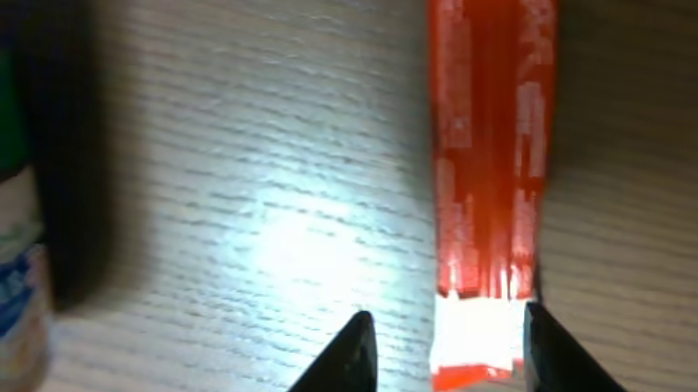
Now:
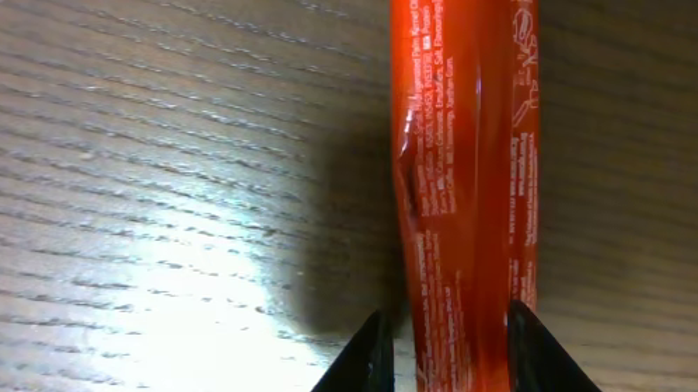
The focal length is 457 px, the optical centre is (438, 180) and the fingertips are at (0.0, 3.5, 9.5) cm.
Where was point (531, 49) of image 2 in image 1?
[542, 10]
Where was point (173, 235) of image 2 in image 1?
[277, 161]
